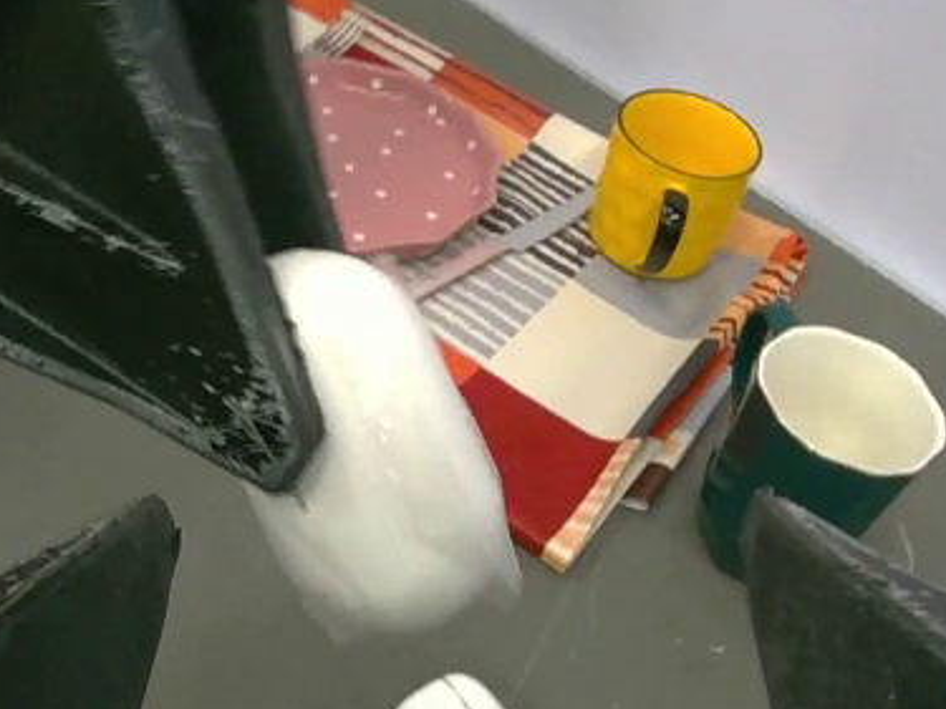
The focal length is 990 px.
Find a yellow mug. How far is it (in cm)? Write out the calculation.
Location: (682, 155)
Endpoints: (629, 271), (706, 98)
Apparent size = sqrt((706 - 629)**2 + (271 - 98)**2) = 189 px
True size ~ 11.7 cm
Distance from the camera = focal length * true size / apparent size = 990 * 11.7 / 189 = 61.3 cm
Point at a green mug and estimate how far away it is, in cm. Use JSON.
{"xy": [833, 427], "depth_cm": 45.7}
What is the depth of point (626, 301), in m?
0.60
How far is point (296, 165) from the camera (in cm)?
16.9
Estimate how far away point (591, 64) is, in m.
0.81
